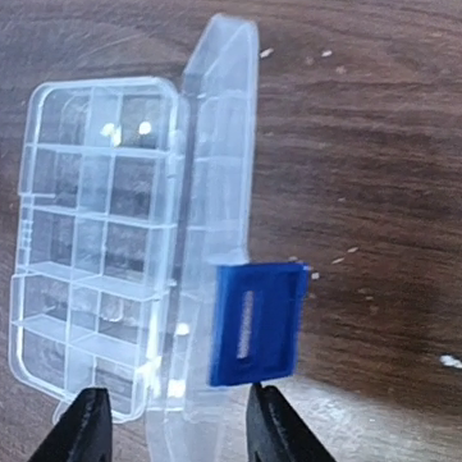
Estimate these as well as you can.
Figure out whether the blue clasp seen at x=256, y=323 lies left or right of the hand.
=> Right.
